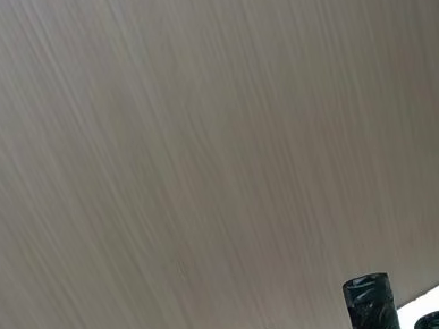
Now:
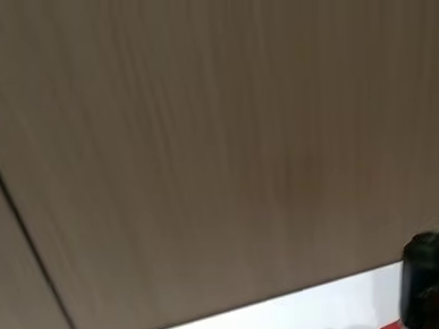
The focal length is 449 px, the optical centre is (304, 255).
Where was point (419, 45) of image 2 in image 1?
[261, 194]
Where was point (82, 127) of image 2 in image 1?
[8, 321]
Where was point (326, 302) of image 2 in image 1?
out of view
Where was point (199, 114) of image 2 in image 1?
[99, 287]
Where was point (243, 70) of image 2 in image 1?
[126, 249]
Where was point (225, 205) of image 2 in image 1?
out of view
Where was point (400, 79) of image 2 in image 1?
[255, 220]
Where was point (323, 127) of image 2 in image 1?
[204, 271]
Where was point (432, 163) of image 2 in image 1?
[308, 273]
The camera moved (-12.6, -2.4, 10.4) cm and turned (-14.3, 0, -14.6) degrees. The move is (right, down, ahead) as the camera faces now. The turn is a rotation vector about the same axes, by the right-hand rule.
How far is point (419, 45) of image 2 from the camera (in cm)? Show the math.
Match in image 1: (261, 194)
Lens distortion: small
Without the rotation = (261, 194) rotated by (14.3, 0, 14.6) degrees = (291, 65)
Parallax in x = 291 - 419 = -128 px
Pixels from centre = 291 - 304 = -13 px
Depth = (focal length * move right - pixels from centre * move ahead) / parallax = (449 * (-12.6) - (-13) * 10.4) / (-128) = (-5657.4 - (-135.2)) / (-128) = -5522.2 / (-128) = 43.1 cm
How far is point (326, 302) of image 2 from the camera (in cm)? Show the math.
Match in image 1: out of view, so can't triangulate
Depth by eye: about 49.9 cm
